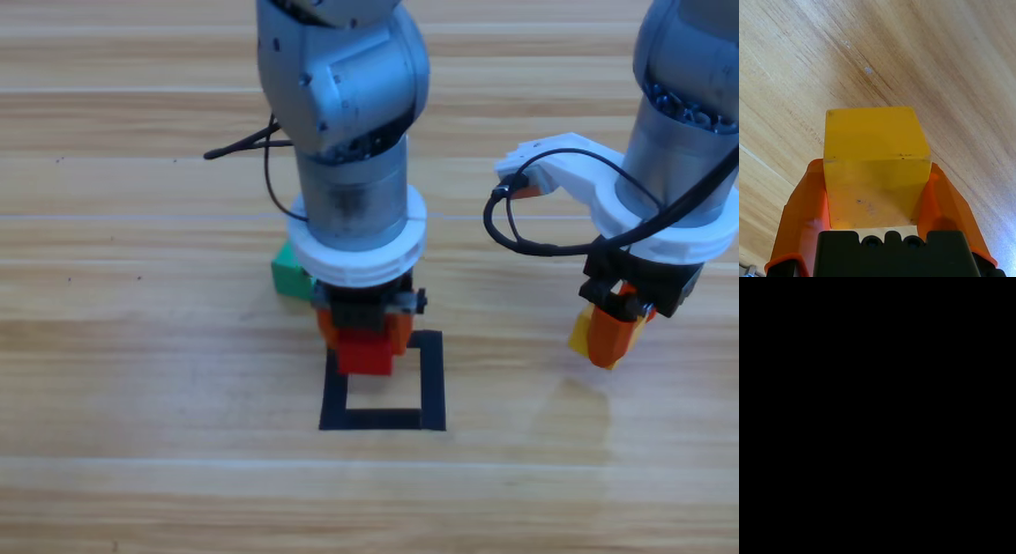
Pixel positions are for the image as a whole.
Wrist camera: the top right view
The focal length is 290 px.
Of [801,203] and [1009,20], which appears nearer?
[801,203]

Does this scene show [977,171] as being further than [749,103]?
Yes

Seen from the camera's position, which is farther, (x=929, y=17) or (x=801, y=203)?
(x=929, y=17)

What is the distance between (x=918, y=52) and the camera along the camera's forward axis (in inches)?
6.47

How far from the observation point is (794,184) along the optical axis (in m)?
0.212

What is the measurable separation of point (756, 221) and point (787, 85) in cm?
12.8

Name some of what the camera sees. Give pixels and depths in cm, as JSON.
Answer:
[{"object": "cube", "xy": [876, 162], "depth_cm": 11.1}]

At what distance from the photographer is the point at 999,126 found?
7.58 inches

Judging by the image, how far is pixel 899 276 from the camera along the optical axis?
0.068m

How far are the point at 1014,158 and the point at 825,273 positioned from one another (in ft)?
0.582

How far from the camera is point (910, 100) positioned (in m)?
0.180

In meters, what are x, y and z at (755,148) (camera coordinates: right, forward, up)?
(-0.085, 0.194, -0.007)

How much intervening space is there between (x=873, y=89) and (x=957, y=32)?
0.181ft

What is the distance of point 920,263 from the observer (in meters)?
0.072

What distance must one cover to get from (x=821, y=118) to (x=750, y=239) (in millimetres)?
142

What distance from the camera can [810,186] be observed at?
0.379 ft

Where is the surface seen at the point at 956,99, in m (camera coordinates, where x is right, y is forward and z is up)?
(0.048, 0.181, 0.024)

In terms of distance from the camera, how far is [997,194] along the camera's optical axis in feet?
0.741
